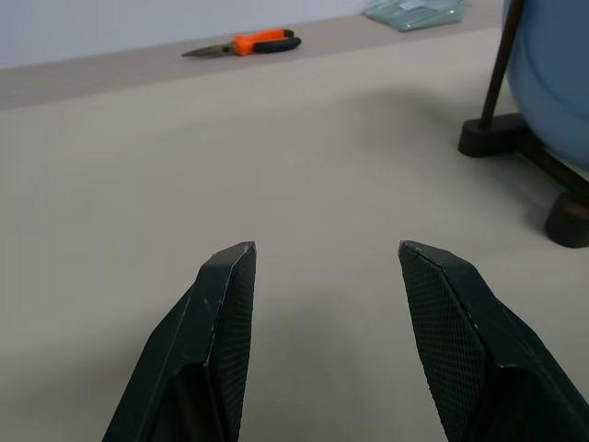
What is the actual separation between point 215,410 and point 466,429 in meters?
0.045

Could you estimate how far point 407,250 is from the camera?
97 mm

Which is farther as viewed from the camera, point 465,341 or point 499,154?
point 499,154

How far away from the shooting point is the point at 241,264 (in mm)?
84

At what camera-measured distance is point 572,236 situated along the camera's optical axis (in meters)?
0.178

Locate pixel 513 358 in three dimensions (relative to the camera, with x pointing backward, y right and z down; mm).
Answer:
(-59, 36, 22)

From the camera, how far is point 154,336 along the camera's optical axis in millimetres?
66

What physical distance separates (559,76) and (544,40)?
2.1cm

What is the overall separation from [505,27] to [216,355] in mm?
243

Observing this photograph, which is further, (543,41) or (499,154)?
(499,154)

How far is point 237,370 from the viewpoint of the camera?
7.4 cm

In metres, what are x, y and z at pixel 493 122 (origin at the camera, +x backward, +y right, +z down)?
(-0.252, 0.139, -0.071)

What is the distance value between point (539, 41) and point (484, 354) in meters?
0.201

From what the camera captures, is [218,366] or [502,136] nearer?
[218,366]

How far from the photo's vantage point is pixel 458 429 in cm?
6.8

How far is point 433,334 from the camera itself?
0.260ft

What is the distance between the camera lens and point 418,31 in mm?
517

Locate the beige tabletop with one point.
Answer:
[277, 146]
